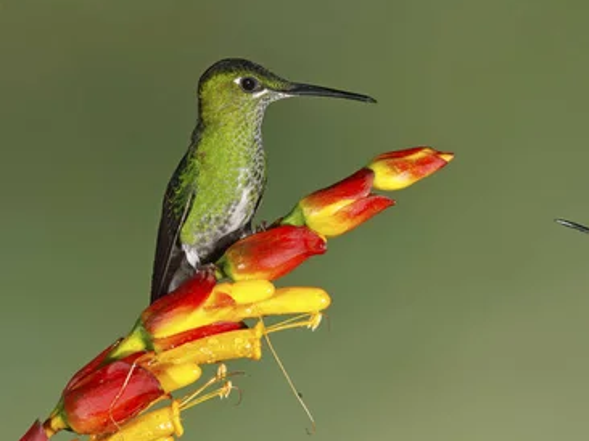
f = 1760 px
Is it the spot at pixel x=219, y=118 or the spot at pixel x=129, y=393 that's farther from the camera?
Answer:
spot at pixel x=219, y=118
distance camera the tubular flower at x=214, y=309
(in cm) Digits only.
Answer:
45.3
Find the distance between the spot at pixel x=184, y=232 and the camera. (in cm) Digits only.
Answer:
51.1
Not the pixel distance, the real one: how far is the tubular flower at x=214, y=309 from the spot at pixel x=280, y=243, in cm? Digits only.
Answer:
2.6
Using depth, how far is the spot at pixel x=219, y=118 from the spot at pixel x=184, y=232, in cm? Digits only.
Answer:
3.5
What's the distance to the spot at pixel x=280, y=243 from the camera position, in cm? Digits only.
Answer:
44.6
